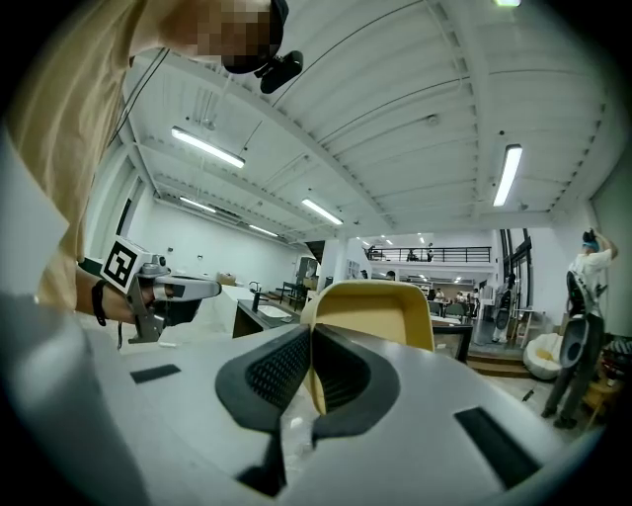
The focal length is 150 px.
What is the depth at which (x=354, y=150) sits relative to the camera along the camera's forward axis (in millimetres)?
1785

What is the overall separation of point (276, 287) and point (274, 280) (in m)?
0.32

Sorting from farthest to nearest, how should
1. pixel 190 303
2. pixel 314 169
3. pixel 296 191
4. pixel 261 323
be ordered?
pixel 296 191, pixel 314 169, pixel 261 323, pixel 190 303

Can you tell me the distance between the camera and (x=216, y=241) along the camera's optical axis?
505.9cm

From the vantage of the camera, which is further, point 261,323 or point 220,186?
point 220,186

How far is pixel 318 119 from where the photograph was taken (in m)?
1.41

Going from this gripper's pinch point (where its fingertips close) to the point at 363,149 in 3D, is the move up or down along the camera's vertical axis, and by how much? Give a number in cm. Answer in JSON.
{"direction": "up", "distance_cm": 140.3}

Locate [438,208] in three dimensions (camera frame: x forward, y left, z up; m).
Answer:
(2.448, -2.532, 0.853)

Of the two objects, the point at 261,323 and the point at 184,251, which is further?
the point at 184,251

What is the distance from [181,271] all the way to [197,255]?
81.3 cm

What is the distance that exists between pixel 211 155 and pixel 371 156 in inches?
110.29

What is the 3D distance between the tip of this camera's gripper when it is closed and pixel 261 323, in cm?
129.7

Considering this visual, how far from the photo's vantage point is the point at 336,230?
193.60 inches

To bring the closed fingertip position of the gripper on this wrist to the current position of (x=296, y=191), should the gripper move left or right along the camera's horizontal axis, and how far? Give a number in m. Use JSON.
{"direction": "left", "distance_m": 0.394}

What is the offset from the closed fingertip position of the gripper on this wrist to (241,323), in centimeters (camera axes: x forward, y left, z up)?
(145.8, 87.8, -83.7)

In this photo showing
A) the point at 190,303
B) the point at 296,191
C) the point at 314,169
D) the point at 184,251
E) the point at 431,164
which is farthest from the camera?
the point at 184,251

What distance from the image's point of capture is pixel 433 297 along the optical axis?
4352mm

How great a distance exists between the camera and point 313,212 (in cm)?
403.1

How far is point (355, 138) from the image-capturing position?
1588mm

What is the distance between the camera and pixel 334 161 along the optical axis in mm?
1986

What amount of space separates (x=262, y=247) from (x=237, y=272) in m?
1.42

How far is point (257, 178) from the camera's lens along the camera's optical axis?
111.31 inches

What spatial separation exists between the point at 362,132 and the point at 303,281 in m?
4.60

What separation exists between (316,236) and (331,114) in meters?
4.29

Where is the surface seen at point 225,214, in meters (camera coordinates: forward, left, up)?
(4.759, 3.201, 1.245)

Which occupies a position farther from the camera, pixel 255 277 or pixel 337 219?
pixel 255 277

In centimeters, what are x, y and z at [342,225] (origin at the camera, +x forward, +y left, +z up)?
(451.3, -84.1, 74.3)
